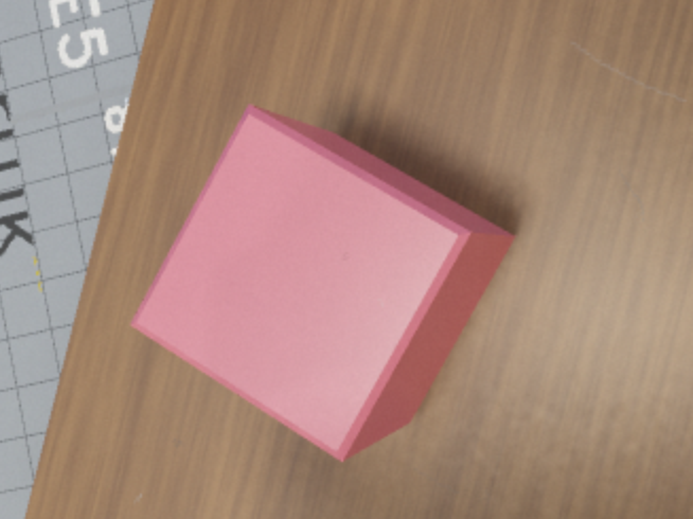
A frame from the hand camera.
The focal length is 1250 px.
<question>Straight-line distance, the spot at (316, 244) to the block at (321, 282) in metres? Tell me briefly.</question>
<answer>0.007 m</answer>
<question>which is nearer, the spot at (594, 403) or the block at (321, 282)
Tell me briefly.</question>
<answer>The block at (321, 282) sits closer.</answer>
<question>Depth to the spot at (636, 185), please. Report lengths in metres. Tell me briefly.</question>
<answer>Depth: 0.251 m.</answer>
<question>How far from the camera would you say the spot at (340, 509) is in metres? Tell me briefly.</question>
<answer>I'd say 0.268 m.</answer>
